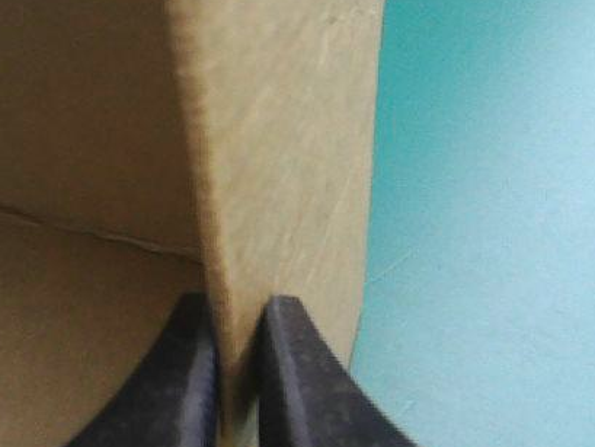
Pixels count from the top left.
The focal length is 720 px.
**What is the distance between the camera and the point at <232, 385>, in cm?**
10.4 cm

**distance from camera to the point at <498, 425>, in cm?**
23.7 cm

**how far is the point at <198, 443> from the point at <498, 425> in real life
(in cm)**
17.7 cm

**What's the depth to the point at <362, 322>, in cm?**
26.0 cm

